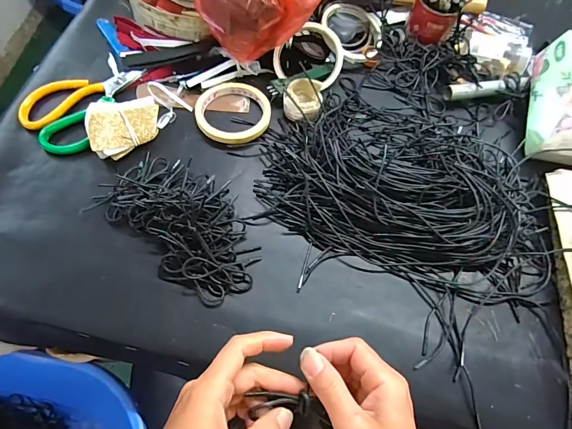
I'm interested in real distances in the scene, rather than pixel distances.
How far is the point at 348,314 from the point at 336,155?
0.573ft

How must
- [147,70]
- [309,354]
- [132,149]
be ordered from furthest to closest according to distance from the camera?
[147,70]
[132,149]
[309,354]

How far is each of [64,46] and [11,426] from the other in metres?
0.531

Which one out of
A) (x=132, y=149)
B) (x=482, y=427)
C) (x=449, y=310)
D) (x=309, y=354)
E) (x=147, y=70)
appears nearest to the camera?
(x=309, y=354)

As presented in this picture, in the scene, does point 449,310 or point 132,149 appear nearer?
point 449,310

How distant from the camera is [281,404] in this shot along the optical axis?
267 mm

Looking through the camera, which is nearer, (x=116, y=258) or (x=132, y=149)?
(x=116, y=258)

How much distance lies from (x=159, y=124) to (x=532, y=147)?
0.472 m

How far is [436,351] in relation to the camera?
0.374 metres

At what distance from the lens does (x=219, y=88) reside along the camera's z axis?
1.610ft

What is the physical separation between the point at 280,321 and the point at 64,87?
38.6 centimetres

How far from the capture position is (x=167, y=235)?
14.54 inches

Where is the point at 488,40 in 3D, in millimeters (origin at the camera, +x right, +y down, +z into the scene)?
(280, -239, 515)

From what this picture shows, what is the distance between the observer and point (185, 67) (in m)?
0.506

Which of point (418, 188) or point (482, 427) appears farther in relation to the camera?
point (418, 188)

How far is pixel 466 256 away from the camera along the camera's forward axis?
0.402 m

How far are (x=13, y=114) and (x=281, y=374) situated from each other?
1.466 ft

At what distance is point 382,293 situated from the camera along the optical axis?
400 millimetres

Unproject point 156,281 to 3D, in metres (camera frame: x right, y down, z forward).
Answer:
(-0.133, 0.069, 0.382)

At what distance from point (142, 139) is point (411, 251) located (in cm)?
33.7

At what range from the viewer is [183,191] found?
0.414 m

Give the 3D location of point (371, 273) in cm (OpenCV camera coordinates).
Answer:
(9.4, 6.5, 41.0)

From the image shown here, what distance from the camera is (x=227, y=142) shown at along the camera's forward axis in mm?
456
